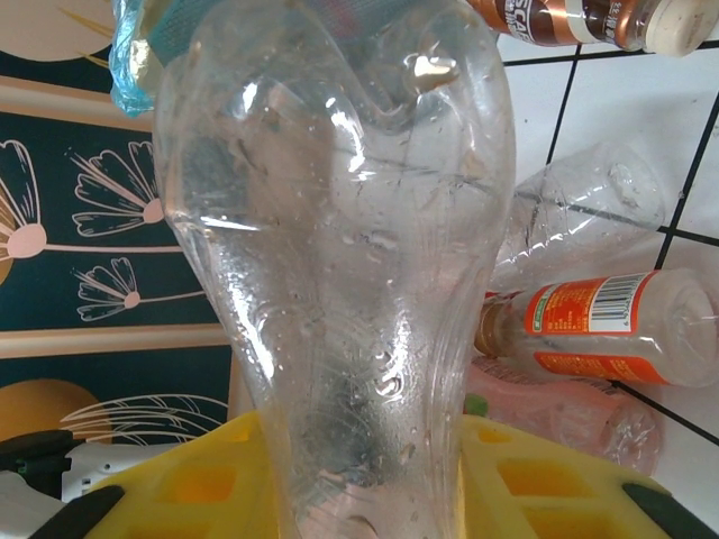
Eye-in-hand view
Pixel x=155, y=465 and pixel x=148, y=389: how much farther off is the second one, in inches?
27.3 inches.
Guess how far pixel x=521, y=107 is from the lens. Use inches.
13.8 inches.
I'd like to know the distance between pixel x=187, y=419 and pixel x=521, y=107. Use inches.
29.8 inches.
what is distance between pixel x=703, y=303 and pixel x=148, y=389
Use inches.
30.9 inches.
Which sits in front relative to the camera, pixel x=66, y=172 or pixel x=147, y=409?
Pixel x=66, y=172.
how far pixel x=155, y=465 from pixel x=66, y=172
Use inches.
26.6 inches.
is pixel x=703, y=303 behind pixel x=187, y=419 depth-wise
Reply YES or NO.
NO.
